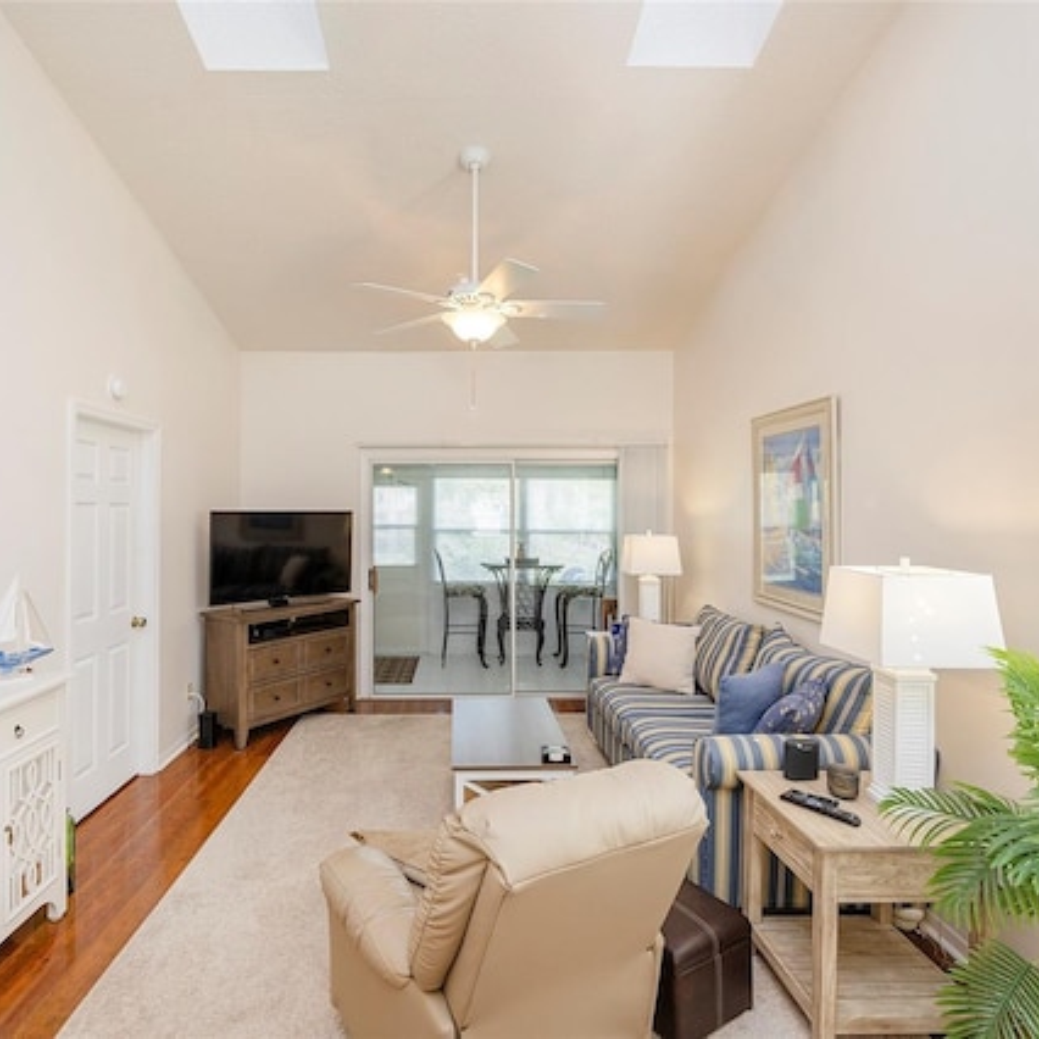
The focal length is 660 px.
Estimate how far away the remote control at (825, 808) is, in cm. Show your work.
Edge pixels: (781, 793), (861, 823)
Real size parallel to the image plane: about 27.1 cm
Apparent size = sqrt((861 - 781)^2 + (823 - 793)^2) = 85 px
Distance = focal length * real size / apparent size = 660 * 27.1 / 85 = 210.4 cm
